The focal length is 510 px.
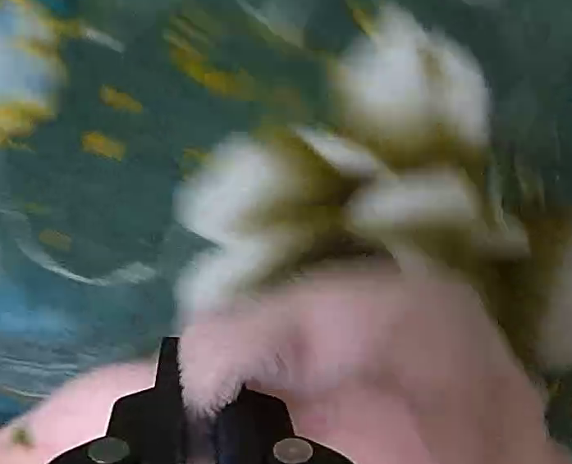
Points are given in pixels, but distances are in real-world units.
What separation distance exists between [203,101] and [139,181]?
1.67 inches

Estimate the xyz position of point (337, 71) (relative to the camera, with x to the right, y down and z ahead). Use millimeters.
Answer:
(17, -48, 150)

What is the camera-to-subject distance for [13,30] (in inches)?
6.96

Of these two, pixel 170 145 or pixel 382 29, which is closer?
pixel 382 29

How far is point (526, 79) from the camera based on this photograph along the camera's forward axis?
13.3 centimetres

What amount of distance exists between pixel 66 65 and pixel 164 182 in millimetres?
61

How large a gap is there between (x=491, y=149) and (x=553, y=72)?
0.031 meters

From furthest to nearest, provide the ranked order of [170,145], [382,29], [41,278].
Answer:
1. [41,278]
2. [170,145]
3. [382,29]

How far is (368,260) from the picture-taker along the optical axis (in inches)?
6.68

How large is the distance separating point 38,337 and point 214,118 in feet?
0.523

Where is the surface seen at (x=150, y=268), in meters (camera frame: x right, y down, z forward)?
(-0.054, 0.015, 0.199)

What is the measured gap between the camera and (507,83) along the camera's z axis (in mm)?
135

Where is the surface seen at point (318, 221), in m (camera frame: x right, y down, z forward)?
(0.011, -0.003, 0.170)

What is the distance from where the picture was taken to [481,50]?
0.134 meters

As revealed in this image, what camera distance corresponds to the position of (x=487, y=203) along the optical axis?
5.93 inches

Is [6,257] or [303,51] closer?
[303,51]

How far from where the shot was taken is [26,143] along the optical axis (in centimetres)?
19.6

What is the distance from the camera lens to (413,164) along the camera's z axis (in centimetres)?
15.3

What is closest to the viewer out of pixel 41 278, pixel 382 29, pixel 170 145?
pixel 382 29

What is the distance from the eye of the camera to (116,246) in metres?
0.201

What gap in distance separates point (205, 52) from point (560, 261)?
13.5 cm

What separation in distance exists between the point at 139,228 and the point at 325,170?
0.079 meters

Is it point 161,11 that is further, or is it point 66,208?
point 66,208
